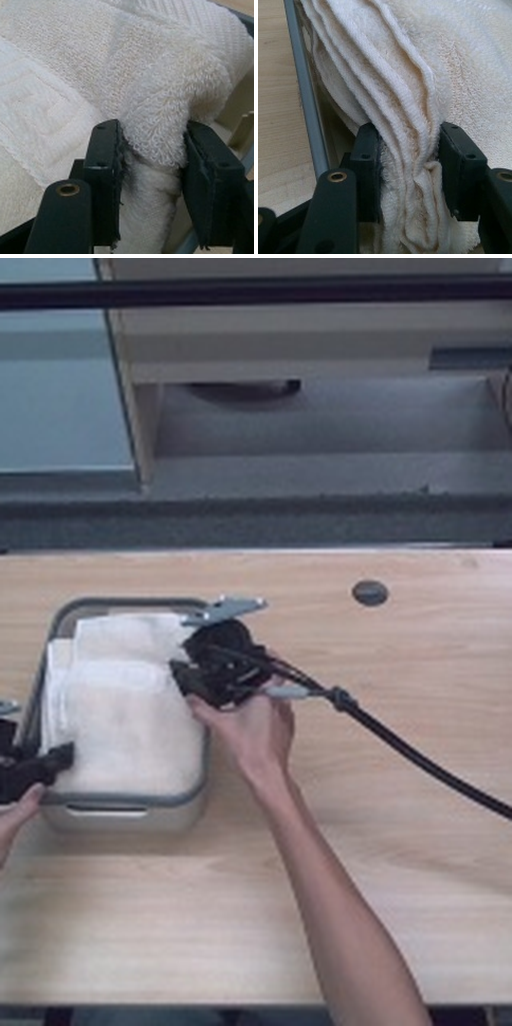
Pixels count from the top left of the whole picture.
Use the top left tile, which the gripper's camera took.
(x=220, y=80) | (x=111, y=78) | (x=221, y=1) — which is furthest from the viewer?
(x=221, y=1)

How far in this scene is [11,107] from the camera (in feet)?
0.401

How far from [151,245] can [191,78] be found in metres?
0.053

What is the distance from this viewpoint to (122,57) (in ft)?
0.363

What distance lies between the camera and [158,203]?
3.50 inches

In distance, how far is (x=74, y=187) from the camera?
68 mm

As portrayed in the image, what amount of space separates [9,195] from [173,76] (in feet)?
0.222

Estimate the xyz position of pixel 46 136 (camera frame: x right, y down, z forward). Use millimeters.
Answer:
(-32, 4, 114)

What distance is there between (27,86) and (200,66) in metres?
0.083

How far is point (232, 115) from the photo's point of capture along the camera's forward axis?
0.646 ft

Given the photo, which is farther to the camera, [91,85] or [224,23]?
[91,85]

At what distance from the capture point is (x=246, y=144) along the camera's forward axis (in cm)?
19.2

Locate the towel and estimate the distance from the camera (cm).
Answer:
(9, 91), 13.0 cm

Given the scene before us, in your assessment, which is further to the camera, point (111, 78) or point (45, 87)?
point (45, 87)

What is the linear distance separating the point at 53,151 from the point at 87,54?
46mm

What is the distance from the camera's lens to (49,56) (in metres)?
0.142

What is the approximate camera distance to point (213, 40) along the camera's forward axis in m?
0.094

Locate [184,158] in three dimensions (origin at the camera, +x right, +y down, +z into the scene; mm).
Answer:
(18, 10, 89)
